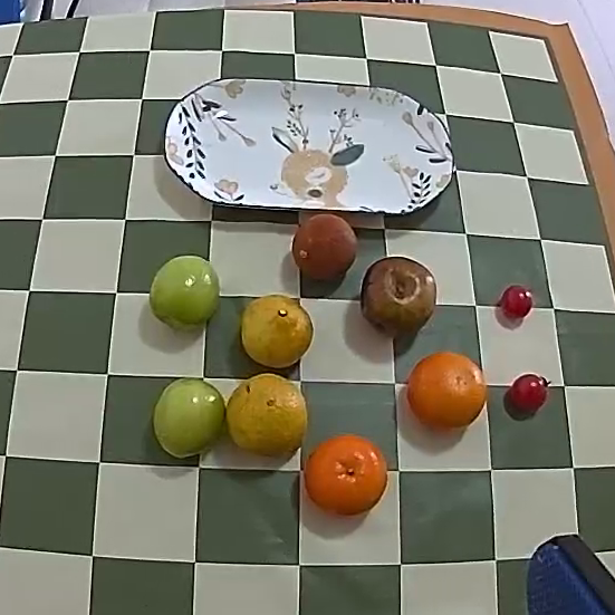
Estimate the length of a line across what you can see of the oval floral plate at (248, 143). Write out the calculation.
True size ≈ 28.0 cm
Edges: (165, 137), (451, 153)
Apparent size = √((451 − 165)² + (153 − 137)²) = 286 px
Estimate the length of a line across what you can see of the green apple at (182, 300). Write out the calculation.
True size ≈ 6.0 cm
Edges: (176, 326), (194, 256)
Apparent size = √((194 − 176)² + (326 − 256)²) = 72 px
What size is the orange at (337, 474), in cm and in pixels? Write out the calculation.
True size ≈ 6.3 cm
Edges: (303, 474), (386, 474)
Apparent size = 386 − 303 = 83 px
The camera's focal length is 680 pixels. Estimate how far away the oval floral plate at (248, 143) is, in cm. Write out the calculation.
Depth = focal length × true size ÷ apparent size = 680 × 28.0 ÷ 286 = 66.6 cm
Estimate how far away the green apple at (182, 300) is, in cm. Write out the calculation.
Depth = focal length × true size ÷ apparent size = 680 × 6.0 ÷ 72 = 56.7 cm
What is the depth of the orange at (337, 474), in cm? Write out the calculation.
Depth = focal length × true size ÷ apparent size = 680 × 6.3 ÷ 83 = 51.6 cm
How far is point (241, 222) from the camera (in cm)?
62.1
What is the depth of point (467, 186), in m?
0.644
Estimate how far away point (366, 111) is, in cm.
66.2
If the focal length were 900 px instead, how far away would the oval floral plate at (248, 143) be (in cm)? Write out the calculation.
Depth = focal length × true size ÷ apparent size = 900 × 28.0 ÷ 286 = 88.1 cm
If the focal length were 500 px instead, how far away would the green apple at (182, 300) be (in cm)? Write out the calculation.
Depth = focal length × true size ÷ apparent size = 500 × 6.0 ÷ 72 = 41.7 cm
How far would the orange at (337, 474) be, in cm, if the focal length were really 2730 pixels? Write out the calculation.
Depth = focal length × true size ÷ apparent size = 2730 × 6.3 ÷ 83 = 207.2 cm
